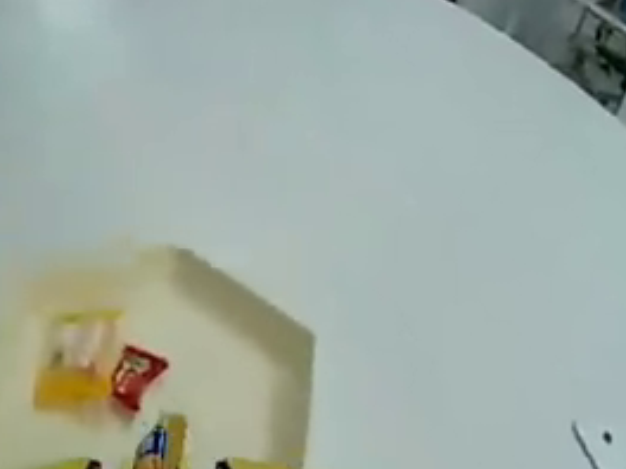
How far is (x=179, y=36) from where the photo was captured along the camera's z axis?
651 millimetres

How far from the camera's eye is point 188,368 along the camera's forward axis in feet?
0.969

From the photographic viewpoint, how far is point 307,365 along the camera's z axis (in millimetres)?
290

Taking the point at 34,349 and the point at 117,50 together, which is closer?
the point at 34,349

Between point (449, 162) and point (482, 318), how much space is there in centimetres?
21.1

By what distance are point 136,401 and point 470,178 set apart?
0.409 m

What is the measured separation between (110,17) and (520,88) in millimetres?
664

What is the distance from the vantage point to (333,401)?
30.9cm

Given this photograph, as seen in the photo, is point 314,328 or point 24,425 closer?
point 24,425

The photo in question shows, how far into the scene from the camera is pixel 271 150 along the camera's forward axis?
486mm

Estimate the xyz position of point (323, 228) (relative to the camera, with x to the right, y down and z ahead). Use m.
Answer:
(0.009, -0.005, 0.420)

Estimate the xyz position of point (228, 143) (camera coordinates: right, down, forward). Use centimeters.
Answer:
(-8.0, -8.9, 48.1)

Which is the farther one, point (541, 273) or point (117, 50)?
point (117, 50)

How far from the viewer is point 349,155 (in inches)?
19.96

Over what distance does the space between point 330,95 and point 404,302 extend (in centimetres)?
30.3

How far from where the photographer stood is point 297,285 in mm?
371

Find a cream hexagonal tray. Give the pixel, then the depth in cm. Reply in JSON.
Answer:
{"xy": [252, 351], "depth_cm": 31.2}

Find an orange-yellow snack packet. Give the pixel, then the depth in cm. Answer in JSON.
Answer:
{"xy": [79, 361], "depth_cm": 25.5}

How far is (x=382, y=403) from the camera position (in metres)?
0.316
